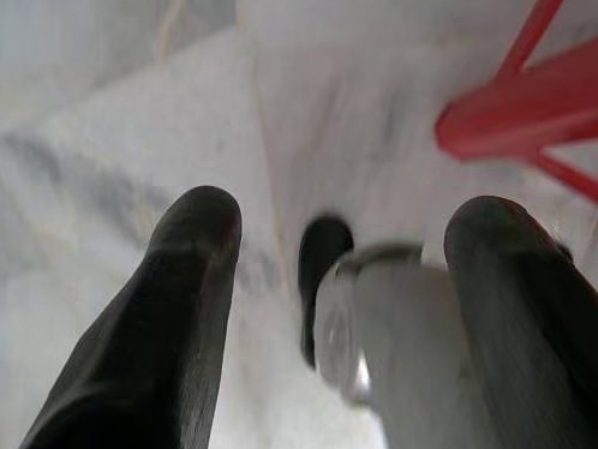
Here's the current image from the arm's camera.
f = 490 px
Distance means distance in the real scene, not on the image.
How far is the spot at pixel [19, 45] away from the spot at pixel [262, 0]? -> approx 312 millimeters
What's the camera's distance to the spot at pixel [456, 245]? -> It's about 98 millimeters away.
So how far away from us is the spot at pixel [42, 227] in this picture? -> It's roughly 632 millimeters from the lens.
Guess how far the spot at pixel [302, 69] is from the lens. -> The camera is 618 millimeters from the spot at pixel [302, 69].
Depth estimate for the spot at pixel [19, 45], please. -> Looks like 610 millimeters.
